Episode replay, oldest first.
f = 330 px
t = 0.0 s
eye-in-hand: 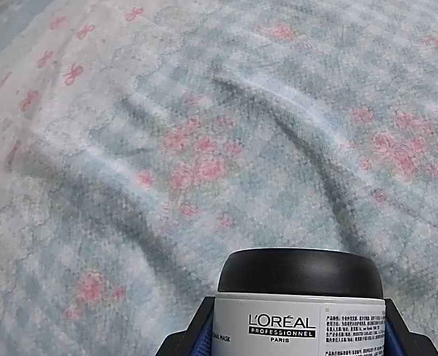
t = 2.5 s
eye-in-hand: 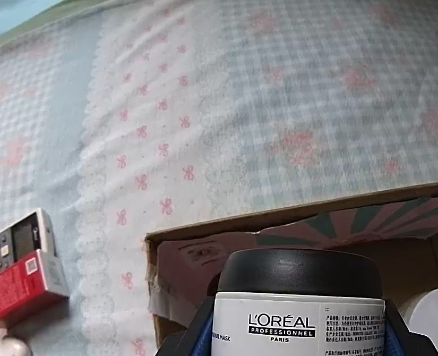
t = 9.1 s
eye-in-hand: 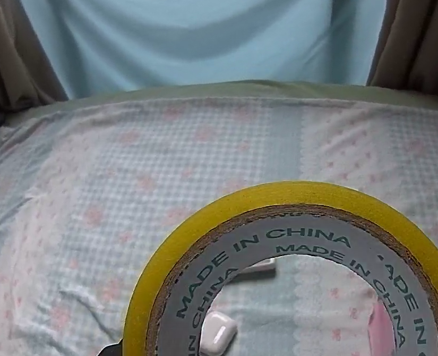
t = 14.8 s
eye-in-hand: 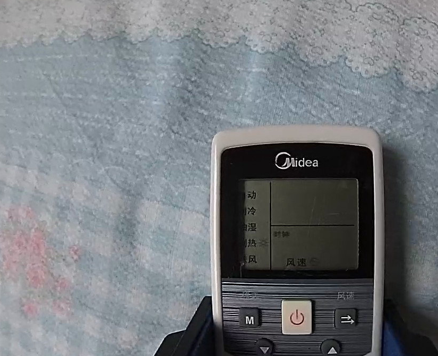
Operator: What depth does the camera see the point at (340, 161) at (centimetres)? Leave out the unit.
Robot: 9.7
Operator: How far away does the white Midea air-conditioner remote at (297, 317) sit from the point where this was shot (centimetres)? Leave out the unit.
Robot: 9.3
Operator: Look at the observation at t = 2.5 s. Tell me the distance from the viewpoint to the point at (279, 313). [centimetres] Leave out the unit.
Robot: 7.5
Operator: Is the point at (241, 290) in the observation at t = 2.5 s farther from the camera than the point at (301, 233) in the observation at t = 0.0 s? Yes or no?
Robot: no
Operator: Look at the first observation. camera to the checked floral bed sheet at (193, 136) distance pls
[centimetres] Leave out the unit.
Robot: 16.3
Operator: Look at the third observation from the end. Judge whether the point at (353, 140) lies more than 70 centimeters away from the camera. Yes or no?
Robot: no
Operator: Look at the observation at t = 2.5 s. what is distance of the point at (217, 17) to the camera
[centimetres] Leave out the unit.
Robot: 42.5
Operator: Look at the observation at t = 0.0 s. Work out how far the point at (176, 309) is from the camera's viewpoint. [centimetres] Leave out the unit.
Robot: 13.0
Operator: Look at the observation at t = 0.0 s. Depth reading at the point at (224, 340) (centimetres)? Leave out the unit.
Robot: 8.3
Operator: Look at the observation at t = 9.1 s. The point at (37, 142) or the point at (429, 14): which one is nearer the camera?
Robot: point at (429, 14)
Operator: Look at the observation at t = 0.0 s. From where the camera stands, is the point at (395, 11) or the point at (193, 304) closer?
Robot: point at (193, 304)
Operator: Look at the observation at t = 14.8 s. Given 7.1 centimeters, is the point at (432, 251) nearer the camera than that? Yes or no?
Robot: no
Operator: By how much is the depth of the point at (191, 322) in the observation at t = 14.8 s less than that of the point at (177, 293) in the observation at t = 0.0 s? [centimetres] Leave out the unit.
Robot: 3.3
